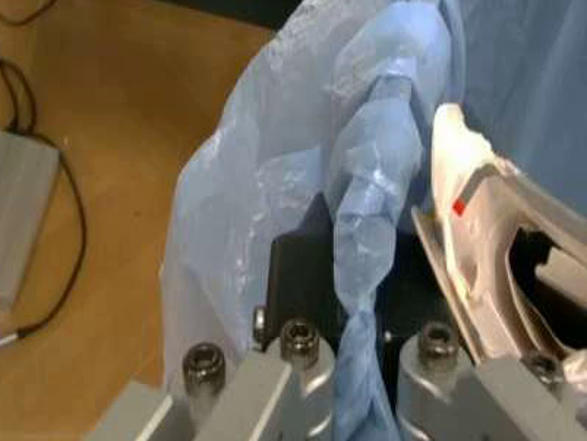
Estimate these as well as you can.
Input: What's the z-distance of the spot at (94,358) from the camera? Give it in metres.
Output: It's 0.847 metres away.
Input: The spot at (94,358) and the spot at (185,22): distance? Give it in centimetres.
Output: My estimate is 68.0 centimetres.
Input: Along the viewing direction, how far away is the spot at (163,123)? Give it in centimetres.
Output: Somewhere near 108.8 centimetres.
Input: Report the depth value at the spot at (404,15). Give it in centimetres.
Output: 10.3 centimetres from the camera.
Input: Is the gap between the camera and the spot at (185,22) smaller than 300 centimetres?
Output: yes
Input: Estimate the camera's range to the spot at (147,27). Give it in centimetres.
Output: The spot at (147,27) sits about 117.9 centimetres away.
